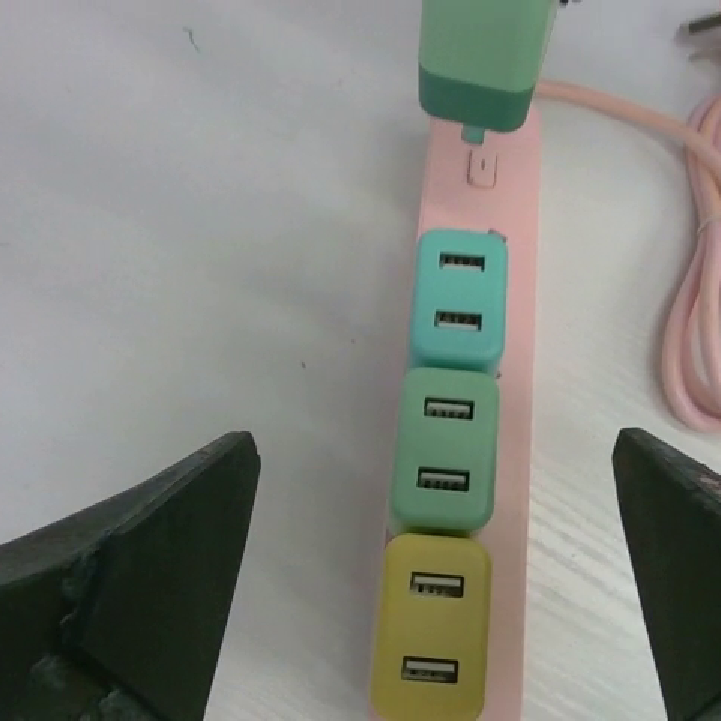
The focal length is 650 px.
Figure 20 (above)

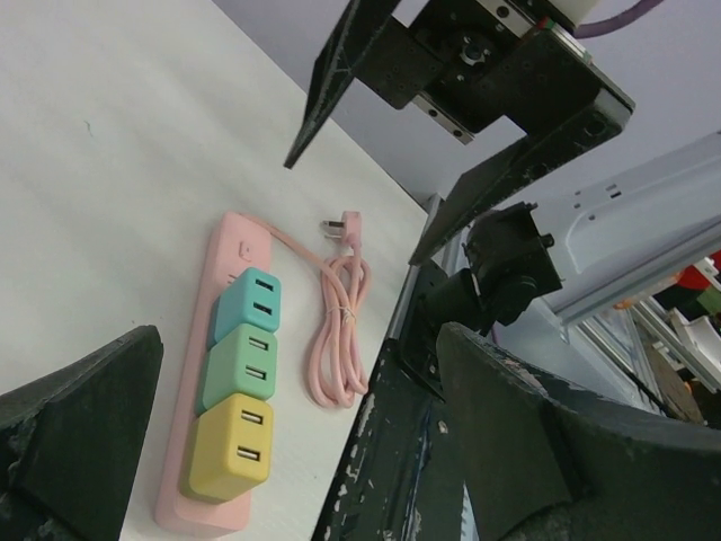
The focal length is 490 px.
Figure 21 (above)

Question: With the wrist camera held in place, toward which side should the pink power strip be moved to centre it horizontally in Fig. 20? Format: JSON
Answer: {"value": "left"}

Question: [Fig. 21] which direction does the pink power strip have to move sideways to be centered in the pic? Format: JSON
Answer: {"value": "right"}

